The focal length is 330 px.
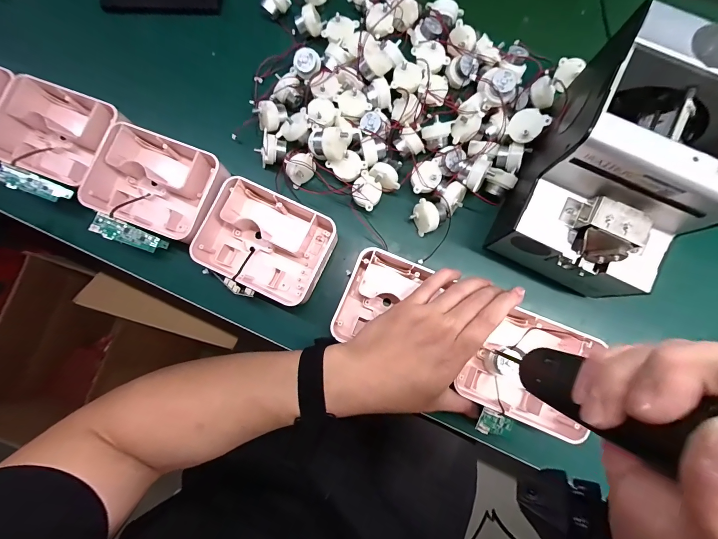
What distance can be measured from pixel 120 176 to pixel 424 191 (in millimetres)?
347

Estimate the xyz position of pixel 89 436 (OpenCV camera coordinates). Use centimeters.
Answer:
(-20.2, 12.6, 24.7)

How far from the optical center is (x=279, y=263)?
1.181 feet

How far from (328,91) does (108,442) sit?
387mm

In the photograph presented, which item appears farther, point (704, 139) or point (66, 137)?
point (66, 137)

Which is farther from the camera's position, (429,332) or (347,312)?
(347,312)

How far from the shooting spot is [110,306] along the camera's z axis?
77.8cm

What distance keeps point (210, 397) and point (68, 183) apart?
0.286 metres

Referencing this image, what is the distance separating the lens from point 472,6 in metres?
0.627

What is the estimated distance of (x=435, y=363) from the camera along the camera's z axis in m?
0.271

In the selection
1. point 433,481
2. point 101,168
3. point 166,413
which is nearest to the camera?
point 166,413

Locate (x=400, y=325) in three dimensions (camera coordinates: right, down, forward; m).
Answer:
(0.037, 0.049, 0.289)

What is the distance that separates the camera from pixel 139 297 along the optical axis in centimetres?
83.2

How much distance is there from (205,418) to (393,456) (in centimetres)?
24.2

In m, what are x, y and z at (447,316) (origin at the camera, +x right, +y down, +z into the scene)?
(0.078, 0.041, 0.288)

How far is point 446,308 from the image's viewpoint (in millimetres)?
293

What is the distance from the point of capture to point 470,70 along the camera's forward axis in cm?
36.3

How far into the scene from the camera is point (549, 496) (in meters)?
0.197

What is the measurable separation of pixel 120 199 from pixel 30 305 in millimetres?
682

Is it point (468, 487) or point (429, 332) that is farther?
point (468, 487)

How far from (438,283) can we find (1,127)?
49.5 centimetres

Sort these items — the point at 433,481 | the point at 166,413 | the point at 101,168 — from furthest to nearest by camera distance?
1. the point at 433,481
2. the point at 101,168
3. the point at 166,413

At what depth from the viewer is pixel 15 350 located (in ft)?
2.685
